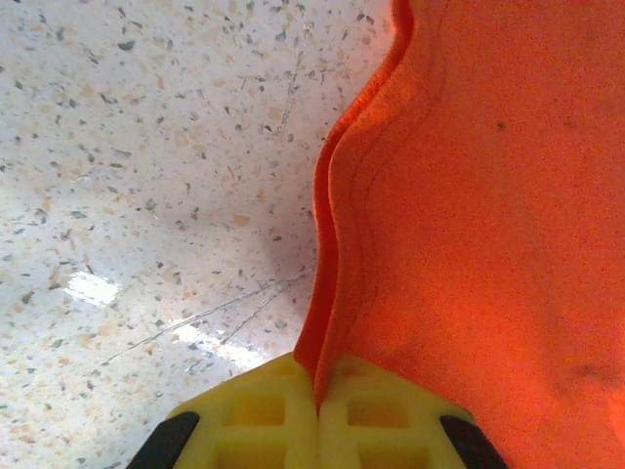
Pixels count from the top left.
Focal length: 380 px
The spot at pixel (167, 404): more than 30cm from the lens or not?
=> no
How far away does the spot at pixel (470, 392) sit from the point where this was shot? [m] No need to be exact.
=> 0.15m
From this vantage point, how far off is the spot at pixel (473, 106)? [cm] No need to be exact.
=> 13cm
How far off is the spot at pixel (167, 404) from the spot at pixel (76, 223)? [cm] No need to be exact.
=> 7cm
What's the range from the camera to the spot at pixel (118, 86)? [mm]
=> 108mm
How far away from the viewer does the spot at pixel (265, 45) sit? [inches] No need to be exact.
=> 4in
